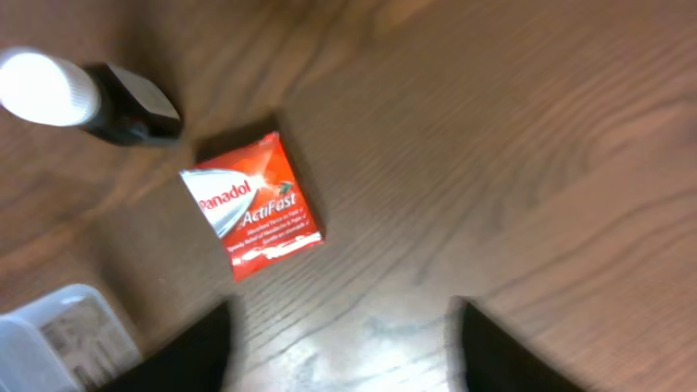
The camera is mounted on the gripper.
To be level with the bottle, the gripper must still advance 0.102 m.
Along where the gripper points, the separation between its tips and the red Panadol pack is 0.144 m.
The horizontal and vertical correction to target the bottle is 0.122 m left and 0.043 m up.
Right now, the white cap is 0.163 m from the gripper tips.
The sideways correction needed to align the end effector with the red Panadol pack is 0.069 m left.
